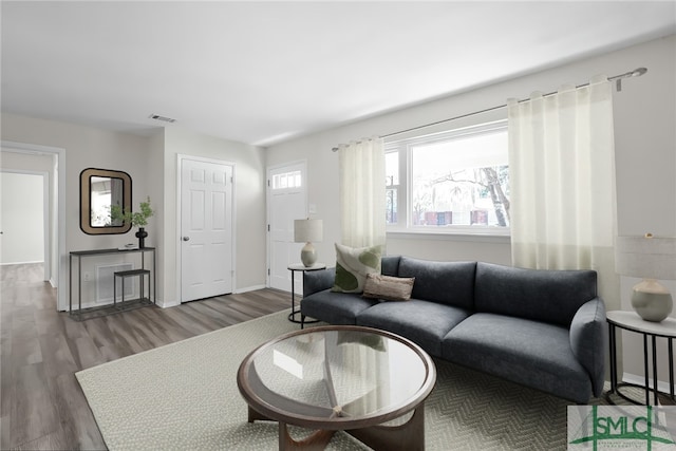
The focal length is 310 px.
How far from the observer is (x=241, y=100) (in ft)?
10.7

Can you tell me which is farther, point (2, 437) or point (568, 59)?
point (568, 59)

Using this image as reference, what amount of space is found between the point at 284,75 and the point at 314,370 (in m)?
2.36

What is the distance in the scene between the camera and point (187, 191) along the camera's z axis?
14.2 ft

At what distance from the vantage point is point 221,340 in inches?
118

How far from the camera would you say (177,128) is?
4.18m

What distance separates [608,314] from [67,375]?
381 centimetres

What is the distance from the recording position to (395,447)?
148 centimetres

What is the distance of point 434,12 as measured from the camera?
188cm

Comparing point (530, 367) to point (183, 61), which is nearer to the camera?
point (530, 367)

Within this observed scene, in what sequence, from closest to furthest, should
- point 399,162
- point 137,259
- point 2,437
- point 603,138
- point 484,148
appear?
point 2,437 < point 603,138 < point 484,148 < point 399,162 < point 137,259

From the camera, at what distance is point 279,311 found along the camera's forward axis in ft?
13.0

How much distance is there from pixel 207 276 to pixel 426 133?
11.8 ft

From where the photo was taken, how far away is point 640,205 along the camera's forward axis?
7.13ft

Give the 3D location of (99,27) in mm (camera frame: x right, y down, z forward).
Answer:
(-1564, -1297, 2021)

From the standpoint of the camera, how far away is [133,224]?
13.9ft

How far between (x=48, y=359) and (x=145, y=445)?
5.72 ft

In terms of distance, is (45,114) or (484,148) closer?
(484,148)

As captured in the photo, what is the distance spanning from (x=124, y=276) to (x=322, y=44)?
3759 millimetres

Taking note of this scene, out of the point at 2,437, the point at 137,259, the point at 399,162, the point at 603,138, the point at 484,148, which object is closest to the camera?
the point at 2,437

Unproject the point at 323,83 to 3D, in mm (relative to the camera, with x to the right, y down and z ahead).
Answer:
(-133, -1320, 2871)

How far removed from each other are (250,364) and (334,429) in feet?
2.10

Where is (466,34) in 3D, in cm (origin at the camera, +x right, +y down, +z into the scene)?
(87, -130, 210)
